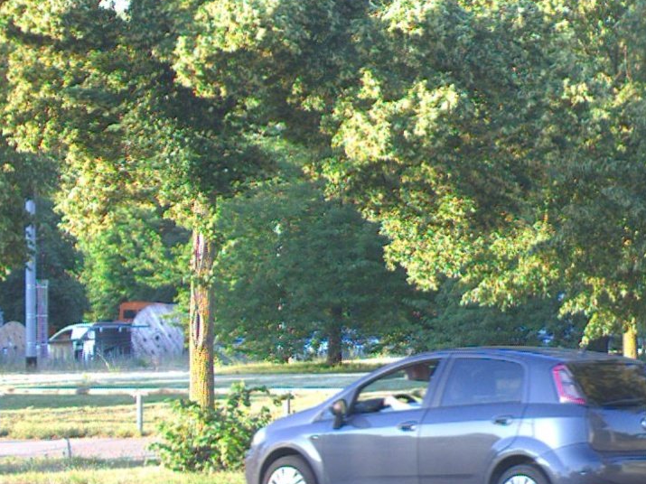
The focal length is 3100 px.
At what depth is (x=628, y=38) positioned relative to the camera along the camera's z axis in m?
38.9

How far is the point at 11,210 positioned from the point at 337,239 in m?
32.6

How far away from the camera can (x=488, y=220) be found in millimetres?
33874

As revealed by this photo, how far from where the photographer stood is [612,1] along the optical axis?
127 ft

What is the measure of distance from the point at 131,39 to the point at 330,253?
45.5m

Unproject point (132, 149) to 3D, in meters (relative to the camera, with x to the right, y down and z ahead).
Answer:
(-2.14, -1.03, 34.92)

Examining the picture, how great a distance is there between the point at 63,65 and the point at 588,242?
806cm

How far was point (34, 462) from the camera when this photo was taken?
120 feet

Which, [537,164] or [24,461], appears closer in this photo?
[537,164]

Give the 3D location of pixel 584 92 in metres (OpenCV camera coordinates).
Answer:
(2.78, -1.58, 32.93)

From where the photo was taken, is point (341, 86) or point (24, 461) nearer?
point (341, 86)

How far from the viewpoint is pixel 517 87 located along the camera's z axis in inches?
1343

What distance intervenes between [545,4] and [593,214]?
8.29 metres

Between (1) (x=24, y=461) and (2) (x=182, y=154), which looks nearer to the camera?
(2) (x=182, y=154)

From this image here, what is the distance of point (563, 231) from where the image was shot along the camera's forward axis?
112 feet

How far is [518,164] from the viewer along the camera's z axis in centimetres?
3348

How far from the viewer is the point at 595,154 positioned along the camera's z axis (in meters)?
33.3

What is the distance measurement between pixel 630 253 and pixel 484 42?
6911 mm

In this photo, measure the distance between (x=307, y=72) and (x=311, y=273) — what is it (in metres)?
44.3

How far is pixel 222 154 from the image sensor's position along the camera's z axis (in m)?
33.5

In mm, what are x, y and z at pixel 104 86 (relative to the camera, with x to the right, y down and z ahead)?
(-2361, -1675, 33626)
